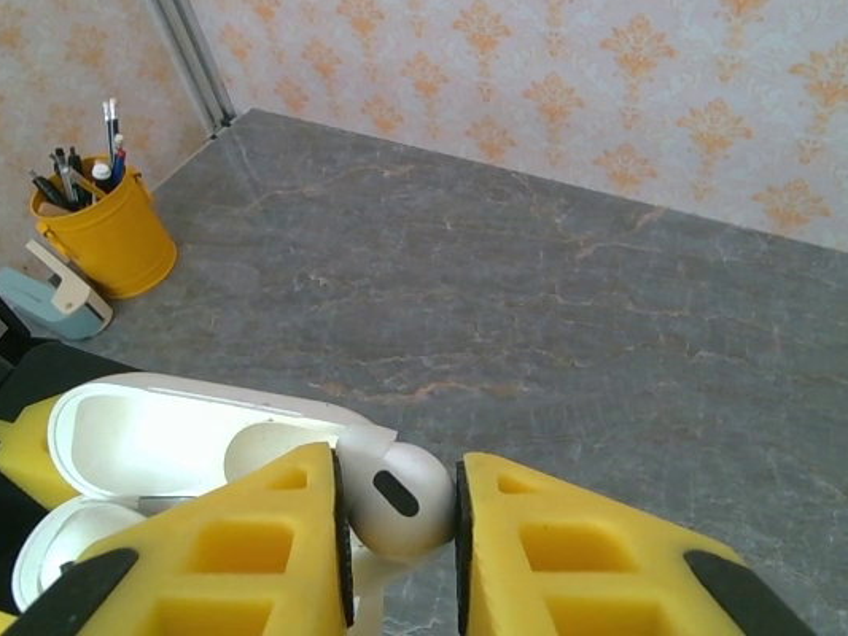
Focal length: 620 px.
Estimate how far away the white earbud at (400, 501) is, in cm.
8.6
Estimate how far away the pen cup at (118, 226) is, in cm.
57.6
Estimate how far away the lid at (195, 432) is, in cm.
10.7
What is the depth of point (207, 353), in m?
0.567
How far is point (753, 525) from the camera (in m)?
0.391
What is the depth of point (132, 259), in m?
0.613
